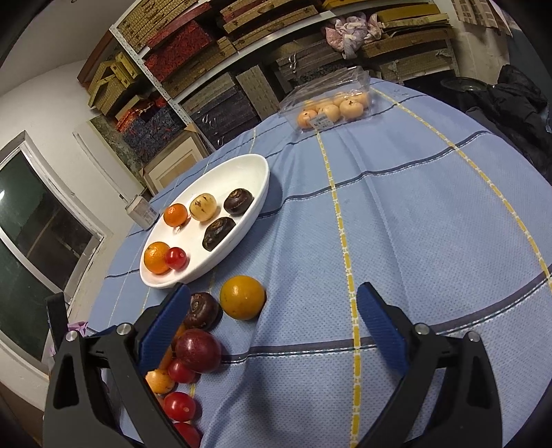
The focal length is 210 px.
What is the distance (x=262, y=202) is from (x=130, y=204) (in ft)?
1.434

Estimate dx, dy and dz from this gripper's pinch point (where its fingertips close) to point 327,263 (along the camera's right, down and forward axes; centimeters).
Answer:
(4.5, -0.6, 4.2)

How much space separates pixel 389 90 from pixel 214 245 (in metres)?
0.431

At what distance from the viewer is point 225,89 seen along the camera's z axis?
1.107 m

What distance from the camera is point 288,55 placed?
94.7 cm

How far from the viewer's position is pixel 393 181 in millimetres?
185

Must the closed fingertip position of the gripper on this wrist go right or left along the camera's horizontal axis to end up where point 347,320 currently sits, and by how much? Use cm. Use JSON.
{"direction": "right", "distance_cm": 5.1}

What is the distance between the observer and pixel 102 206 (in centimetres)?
117.5

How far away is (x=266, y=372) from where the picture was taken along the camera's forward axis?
13.2 centimetres

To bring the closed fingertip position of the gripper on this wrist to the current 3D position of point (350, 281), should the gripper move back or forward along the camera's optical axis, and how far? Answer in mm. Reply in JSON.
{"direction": "forward", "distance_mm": 21}

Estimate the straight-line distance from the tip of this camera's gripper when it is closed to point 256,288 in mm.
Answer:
41

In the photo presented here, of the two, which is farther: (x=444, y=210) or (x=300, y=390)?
(x=444, y=210)

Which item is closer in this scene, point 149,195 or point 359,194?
point 359,194

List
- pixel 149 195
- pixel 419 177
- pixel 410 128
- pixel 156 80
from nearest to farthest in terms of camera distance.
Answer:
pixel 419 177, pixel 410 128, pixel 156 80, pixel 149 195

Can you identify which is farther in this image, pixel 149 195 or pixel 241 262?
pixel 149 195

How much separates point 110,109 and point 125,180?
63.9 cm

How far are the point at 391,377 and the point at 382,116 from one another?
0.340 m

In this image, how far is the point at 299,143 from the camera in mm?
353

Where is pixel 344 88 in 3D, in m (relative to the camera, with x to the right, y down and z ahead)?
(0.123, -0.238, 0.292)

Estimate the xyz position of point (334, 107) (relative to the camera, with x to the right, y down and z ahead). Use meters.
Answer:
(0.110, -0.213, 0.324)

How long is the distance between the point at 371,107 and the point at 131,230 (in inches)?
29.80

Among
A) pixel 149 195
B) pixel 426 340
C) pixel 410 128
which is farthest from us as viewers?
pixel 149 195

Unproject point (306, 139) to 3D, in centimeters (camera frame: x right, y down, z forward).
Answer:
(5.9, -15.4, 35.0)

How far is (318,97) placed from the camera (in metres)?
0.334

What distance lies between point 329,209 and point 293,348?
0.137 m

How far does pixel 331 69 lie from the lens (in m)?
0.951

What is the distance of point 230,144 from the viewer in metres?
0.578
